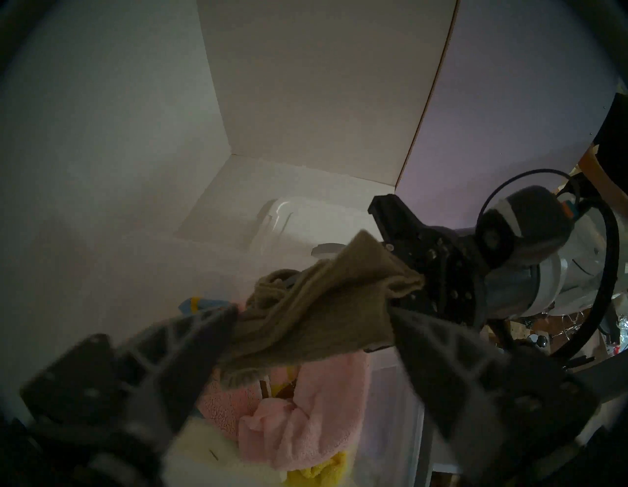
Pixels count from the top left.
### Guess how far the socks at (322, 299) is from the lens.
Estimated at 10.5 centimetres.

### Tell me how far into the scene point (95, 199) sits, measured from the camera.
Roughly 34.5 centimetres.

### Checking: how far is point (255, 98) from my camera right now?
It's roughly 57.6 centimetres from the lens.

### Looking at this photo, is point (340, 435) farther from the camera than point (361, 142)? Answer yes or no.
No

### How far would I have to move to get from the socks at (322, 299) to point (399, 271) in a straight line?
Roughly 3.8 centimetres in a straight line.

